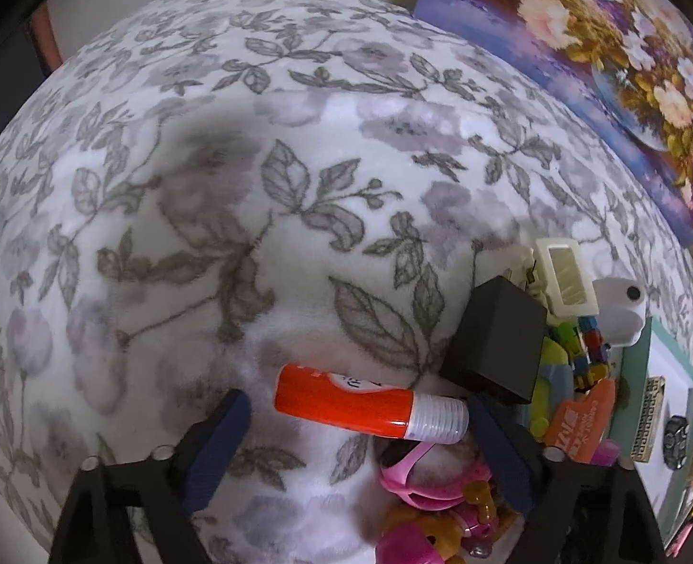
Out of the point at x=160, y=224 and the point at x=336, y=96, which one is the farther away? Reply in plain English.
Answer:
In this photo, of the point at x=160, y=224 and the point at x=336, y=96, the more distant one is the point at x=336, y=96.
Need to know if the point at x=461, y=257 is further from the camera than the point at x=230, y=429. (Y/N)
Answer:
Y
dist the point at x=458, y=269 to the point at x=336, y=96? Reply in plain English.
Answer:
As the crow flies, the point at x=458, y=269 to the point at x=336, y=96 is 5.1 inches.
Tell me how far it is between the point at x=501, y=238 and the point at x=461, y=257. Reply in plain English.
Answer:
From the point at x=501, y=238 to the point at x=461, y=257 it is 1.4 inches.
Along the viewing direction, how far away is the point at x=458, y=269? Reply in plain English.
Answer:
In camera coordinates, the point at x=458, y=269 has a depth of 5.9 inches.
